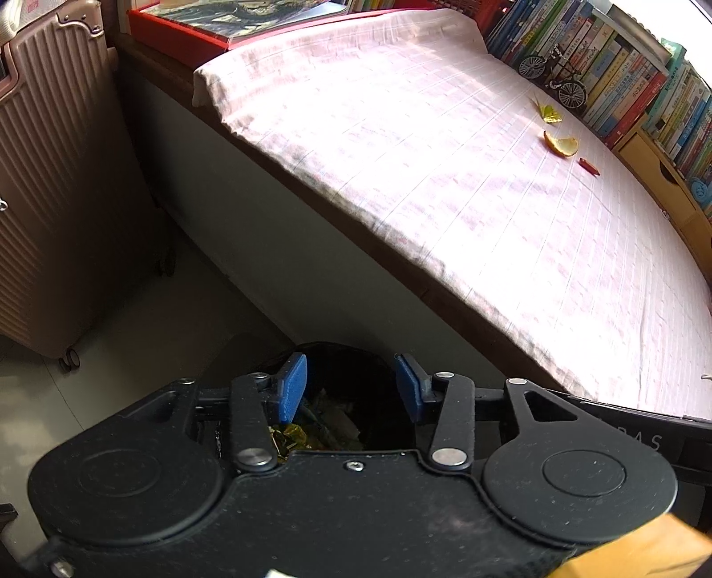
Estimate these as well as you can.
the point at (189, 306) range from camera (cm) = 82.4
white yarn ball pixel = Not in this picture
